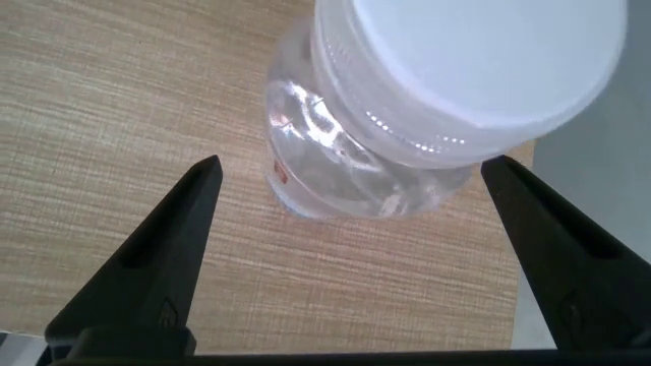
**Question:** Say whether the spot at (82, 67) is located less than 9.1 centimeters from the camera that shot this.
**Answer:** No.

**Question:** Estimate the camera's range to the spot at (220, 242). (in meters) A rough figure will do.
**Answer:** 0.22 meters.

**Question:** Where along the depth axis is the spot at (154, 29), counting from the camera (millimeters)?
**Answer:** 231 millimeters.

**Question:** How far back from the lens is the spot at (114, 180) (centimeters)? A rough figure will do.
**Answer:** 21 centimeters.

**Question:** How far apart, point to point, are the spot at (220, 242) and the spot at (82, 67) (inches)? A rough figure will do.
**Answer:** 6 inches.

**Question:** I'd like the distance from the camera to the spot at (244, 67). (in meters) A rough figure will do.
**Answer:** 0.24 meters.

